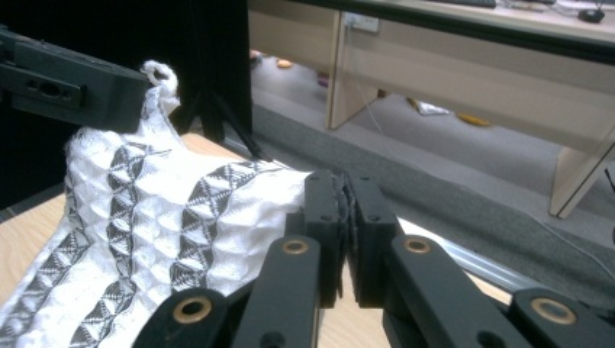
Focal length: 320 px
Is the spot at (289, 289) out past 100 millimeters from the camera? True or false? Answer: False.
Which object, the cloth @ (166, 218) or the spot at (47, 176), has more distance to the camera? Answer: The spot at (47, 176) is further.
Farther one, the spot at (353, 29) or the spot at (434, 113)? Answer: It's the spot at (434, 113).
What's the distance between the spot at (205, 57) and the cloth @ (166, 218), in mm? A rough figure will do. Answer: Just about 1393 millimeters.
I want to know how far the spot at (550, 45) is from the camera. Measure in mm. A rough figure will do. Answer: Approximately 753 millimeters.
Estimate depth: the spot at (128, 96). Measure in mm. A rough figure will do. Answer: 121 millimeters or so.
